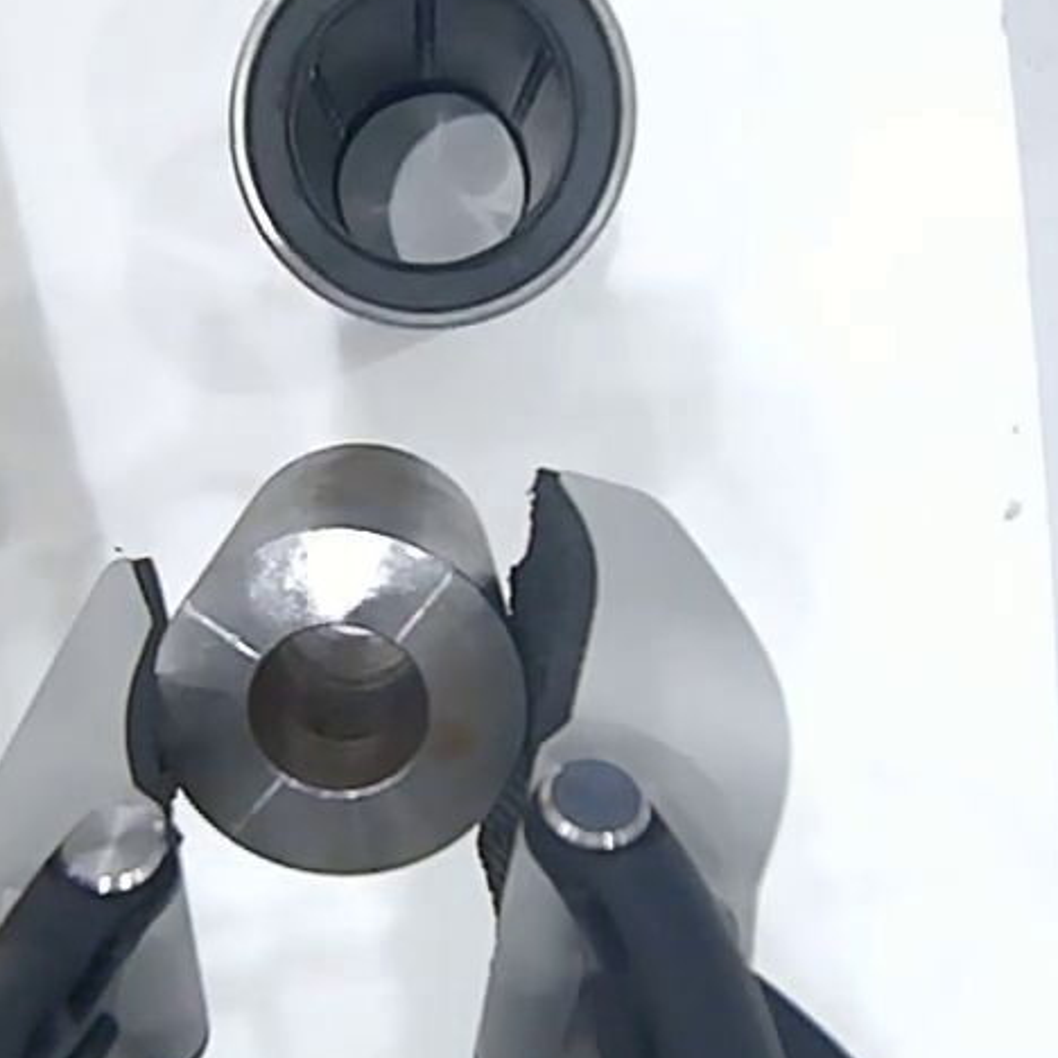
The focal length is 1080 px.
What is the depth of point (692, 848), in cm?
8.5
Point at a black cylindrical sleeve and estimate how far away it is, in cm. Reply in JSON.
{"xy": [437, 123], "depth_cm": 19.9}
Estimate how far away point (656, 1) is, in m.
0.190
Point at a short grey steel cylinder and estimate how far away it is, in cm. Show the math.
Pixel: (349, 697)
Edge pixels: (164, 709), (503, 620)
Size in pixels = √((503 - 164)² + (709 - 620)²) = 350 px
Physical size ≈ 3.4 cm
Distance = focal length · physical size / size in pixels = 1080 · 3.4 / 350 = 10.5 cm
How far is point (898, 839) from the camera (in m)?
0.223
